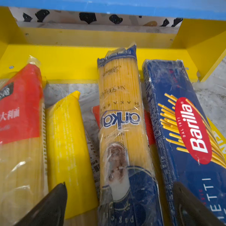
**Question:** Is the plain yellow bag seen at (x=67, y=149) rightward of where the gripper currently is?
Options: Yes | No
**Answer:** No

**Question:** Is the red label seen at (x=16, y=117) rightward of where the gripper currently is?
Options: Yes | No
**Answer:** No

**Question:** Is the dark blue Barilla pack seen at (x=186, y=127) rightward of where the gripper currently is?
Options: No | Yes
**Answer:** Yes

**Question:** you need to point at the red label seen at (x=16, y=117) - up or down in your camera picture?
Options: down | up
**Answer:** up

